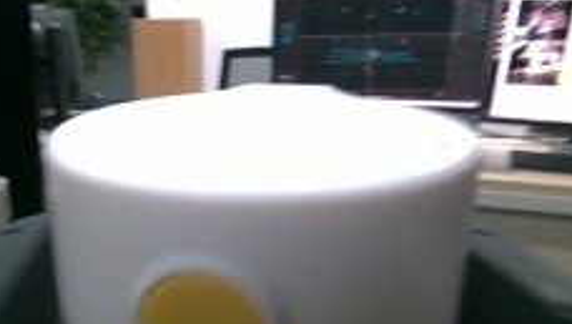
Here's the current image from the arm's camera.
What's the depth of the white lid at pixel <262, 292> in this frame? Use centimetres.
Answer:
~6.0 centimetres
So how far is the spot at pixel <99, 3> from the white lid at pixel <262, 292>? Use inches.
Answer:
~182.4 inches
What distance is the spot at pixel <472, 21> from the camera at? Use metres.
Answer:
~1.596 metres
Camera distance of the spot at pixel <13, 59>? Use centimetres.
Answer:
~136.0 centimetres
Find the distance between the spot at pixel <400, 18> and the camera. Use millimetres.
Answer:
~1631 millimetres
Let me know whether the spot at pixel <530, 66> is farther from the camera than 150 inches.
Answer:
no
